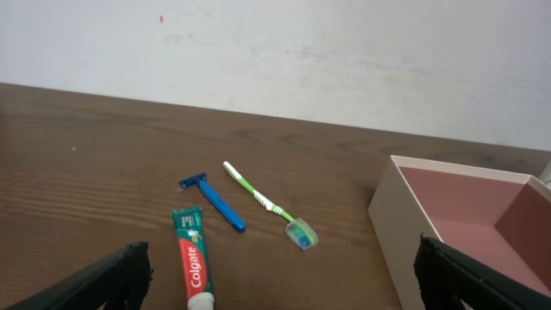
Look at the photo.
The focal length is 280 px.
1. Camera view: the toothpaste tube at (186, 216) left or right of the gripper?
left
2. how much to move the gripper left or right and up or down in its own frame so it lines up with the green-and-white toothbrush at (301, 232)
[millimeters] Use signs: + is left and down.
(-27, 147)
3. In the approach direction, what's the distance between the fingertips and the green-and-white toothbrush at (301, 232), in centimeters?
17.7
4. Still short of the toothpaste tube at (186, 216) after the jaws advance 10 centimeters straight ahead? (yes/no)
Yes.
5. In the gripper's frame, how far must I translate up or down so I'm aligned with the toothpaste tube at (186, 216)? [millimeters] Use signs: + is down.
130
